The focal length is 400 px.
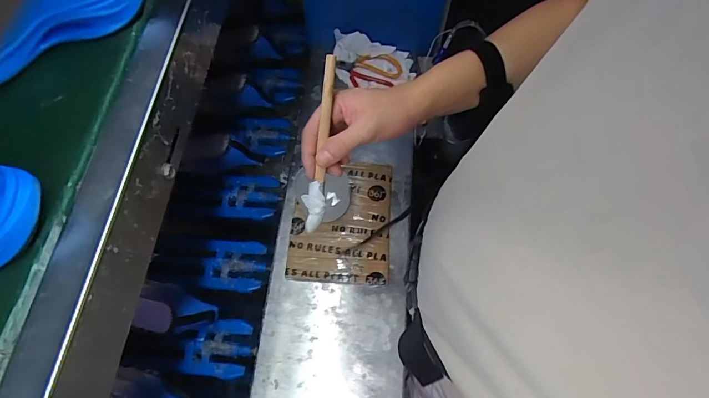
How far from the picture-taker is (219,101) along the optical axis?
0.83 metres

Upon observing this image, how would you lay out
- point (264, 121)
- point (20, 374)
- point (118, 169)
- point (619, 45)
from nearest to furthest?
1. point (619, 45)
2. point (20, 374)
3. point (118, 169)
4. point (264, 121)

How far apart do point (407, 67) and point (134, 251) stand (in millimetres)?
716

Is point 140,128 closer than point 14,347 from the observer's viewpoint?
No

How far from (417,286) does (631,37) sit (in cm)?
29.6

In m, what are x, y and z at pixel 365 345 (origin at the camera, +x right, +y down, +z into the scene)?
(0.019, 0.238, 0.658)

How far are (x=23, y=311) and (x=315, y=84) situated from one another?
707mm

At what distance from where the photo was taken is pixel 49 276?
12.47 inches

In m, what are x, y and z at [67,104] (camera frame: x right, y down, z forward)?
(-0.277, -0.092, 0.391)

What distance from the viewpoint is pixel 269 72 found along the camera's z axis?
3.205ft

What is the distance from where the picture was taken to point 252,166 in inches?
33.39

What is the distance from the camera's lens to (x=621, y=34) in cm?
25.1

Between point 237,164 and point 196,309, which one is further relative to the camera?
point 237,164

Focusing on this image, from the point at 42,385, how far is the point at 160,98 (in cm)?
25.9

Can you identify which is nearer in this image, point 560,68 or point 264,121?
point 560,68

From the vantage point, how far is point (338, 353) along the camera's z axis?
2.136 ft

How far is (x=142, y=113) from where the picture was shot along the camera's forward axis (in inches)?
15.05

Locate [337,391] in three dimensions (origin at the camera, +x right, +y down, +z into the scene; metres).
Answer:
(-0.026, 0.300, 0.631)

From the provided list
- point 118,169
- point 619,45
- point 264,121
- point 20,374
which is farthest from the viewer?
point 264,121

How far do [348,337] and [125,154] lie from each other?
1.477 ft

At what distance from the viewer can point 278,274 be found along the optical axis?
27.80 inches

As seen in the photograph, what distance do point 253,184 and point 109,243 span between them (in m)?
0.50

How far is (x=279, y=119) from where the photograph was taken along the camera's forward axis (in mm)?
937
